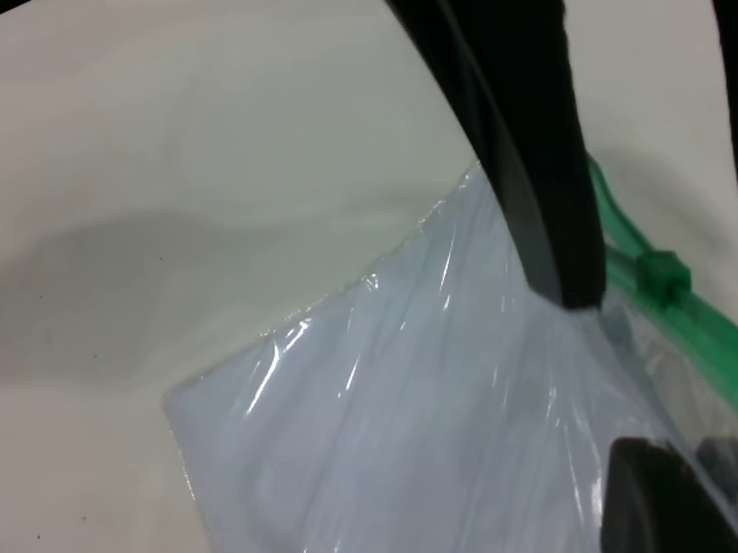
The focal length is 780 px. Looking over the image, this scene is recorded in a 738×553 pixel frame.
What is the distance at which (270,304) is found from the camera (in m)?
0.400

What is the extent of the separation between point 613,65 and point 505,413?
22.0 cm

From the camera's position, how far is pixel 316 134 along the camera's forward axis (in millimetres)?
468

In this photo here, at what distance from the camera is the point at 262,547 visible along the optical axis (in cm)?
32.3

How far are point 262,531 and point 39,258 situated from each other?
0.245 meters

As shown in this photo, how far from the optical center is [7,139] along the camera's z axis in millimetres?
568

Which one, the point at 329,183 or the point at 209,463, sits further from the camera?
the point at 329,183

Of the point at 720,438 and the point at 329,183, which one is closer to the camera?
the point at 720,438

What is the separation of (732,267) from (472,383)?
0.121m

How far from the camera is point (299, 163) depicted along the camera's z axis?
458mm

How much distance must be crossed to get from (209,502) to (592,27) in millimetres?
327

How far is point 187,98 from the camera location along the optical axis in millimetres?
532

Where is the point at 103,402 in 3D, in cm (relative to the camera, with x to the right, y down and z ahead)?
(-13.2, 6.3, 39.4)

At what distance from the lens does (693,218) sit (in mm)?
353

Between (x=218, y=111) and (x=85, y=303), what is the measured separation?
6.06 inches

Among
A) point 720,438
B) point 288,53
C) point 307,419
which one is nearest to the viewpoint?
point 720,438

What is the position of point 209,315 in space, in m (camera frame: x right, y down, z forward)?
(-0.083, 0.020, 0.408)

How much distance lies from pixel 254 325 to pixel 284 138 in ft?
0.442

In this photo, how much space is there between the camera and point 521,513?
28.2 centimetres

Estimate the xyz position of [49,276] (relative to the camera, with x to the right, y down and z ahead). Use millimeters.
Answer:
(-187, 0, 464)

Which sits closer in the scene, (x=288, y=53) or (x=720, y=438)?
(x=720, y=438)

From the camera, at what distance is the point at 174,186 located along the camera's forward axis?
1.574ft

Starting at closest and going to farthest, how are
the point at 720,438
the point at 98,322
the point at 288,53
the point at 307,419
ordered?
the point at 720,438, the point at 307,419, the point at 98,322, the point at 288,53
